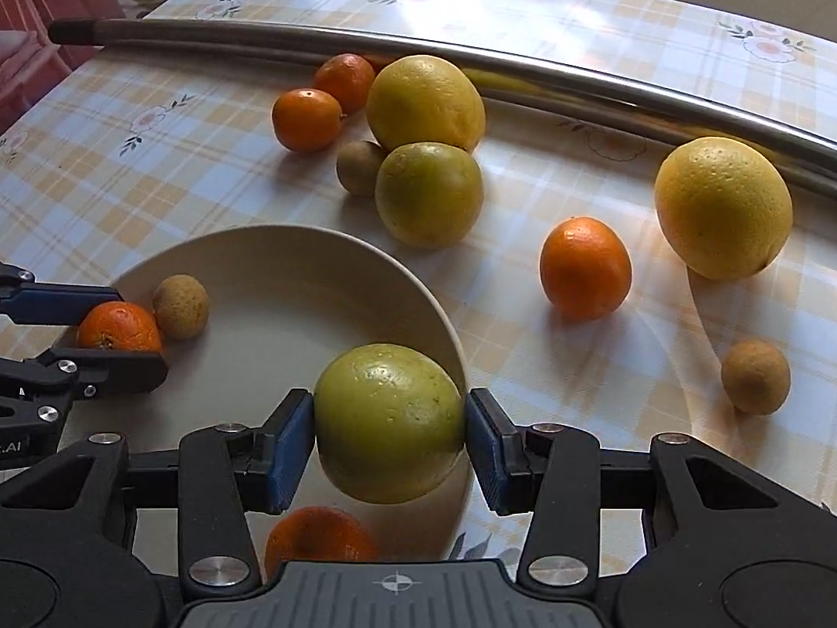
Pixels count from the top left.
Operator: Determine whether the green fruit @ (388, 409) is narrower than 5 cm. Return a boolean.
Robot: true
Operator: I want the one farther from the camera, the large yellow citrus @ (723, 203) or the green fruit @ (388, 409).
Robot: the large yellow citrus
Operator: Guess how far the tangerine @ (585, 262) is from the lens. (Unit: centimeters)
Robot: 20.4 cm
